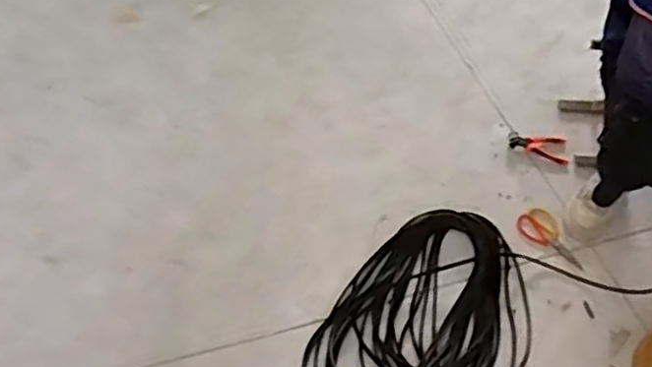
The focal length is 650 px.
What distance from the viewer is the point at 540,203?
180.5 cm

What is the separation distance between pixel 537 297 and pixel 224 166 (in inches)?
35.10

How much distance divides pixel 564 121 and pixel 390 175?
57.3 centimetres

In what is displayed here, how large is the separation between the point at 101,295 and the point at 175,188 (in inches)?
15.35

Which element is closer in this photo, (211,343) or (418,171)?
(211,343)

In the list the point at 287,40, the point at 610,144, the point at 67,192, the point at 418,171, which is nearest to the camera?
the point at 610,144

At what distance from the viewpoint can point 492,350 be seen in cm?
156.4

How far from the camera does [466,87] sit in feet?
6.562

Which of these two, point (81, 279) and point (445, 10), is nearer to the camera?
point (81, 279)

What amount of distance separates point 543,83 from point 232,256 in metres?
1.123

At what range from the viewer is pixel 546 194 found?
1.821 meters

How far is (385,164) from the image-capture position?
1.814 m

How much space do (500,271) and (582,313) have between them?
0.678 ft

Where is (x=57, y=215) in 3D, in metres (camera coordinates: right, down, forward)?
(-0.683, 0.083, 1.598)

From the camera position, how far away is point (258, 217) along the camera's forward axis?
1.747 meters

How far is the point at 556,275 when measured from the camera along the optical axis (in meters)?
1.695

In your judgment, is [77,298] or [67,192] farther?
[67,192]

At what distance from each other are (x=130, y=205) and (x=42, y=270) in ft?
0.968

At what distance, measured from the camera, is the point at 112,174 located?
1.763 meters

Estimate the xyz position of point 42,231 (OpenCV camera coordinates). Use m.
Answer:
(-0.702, 0.120, 1.554)

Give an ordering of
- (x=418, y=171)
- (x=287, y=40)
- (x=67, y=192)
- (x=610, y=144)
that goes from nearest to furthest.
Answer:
(x=610, y=144)
(x=67, y=192)
(x=418, y=171)
(x=287, y=40)

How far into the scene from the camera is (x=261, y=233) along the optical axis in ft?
5.625

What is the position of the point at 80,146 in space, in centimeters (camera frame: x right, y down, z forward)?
(-69.0, -10.5, 176.9)
